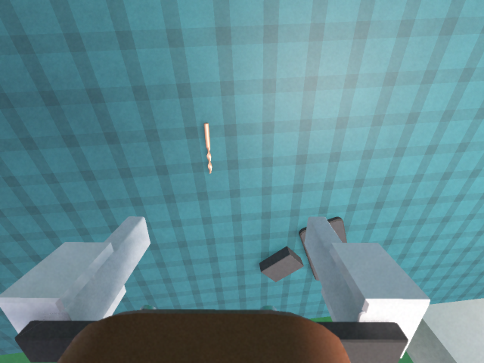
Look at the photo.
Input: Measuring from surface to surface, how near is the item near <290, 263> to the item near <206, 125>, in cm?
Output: 19 centimeters
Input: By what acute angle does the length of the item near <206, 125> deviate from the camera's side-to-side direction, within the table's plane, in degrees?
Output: 90 degrees
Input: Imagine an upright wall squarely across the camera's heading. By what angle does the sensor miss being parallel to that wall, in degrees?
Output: 59 degrees
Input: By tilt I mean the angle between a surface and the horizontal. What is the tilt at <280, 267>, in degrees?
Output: 0 degrees
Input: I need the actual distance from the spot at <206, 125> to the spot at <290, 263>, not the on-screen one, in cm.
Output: 26 centimeters
